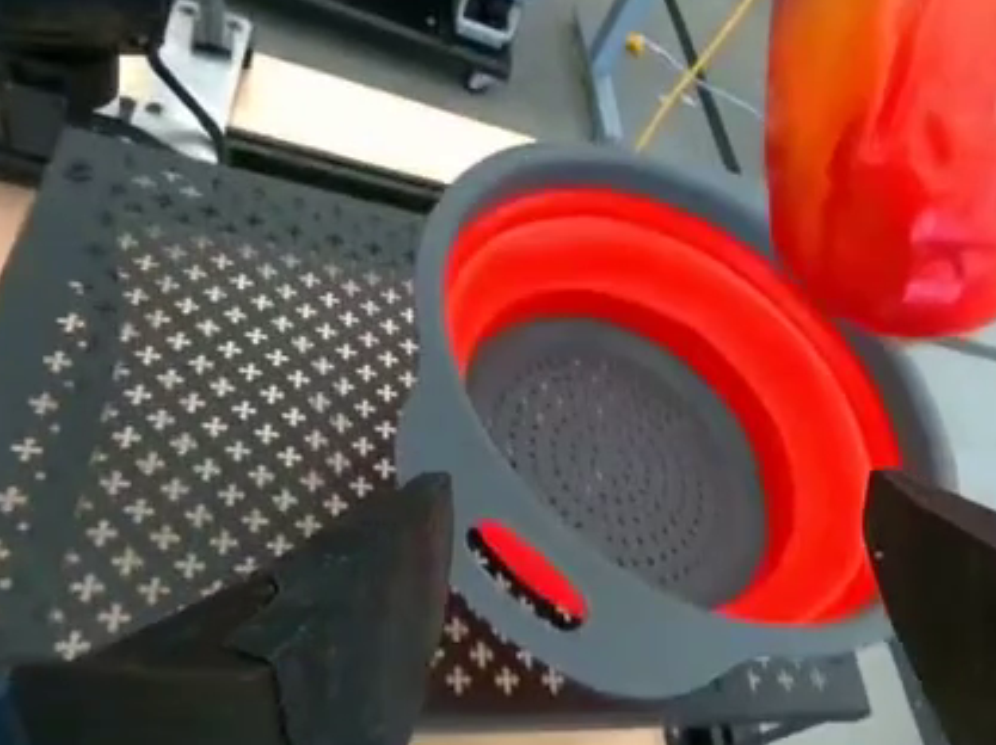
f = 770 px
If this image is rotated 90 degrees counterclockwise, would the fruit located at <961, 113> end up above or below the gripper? Above
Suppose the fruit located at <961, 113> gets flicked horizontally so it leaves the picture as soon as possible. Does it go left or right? Right
